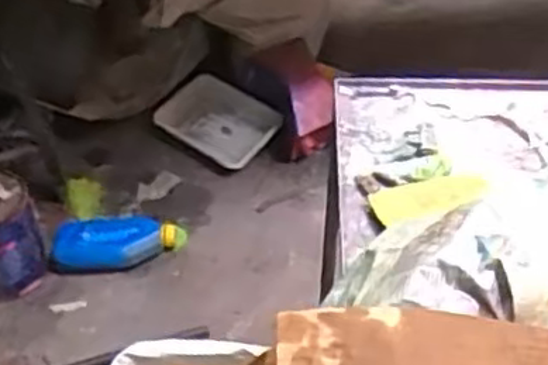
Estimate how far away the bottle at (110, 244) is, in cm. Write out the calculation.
Edges: (50, 248), (188, 239)
True size ≈ 28.9 cm
Apparent size = √((188 - 50)² + (248 - 239)²) = 138 px
Focal length ≈ 830 px
Depth = focal length × true size / apparent size = 830 × 28.9 / 138 = 173.8 cm
